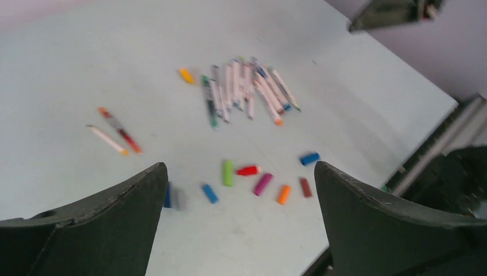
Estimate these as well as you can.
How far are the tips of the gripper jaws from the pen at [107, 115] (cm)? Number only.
37.2

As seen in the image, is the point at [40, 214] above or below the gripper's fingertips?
below

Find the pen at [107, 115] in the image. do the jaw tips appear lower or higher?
lower

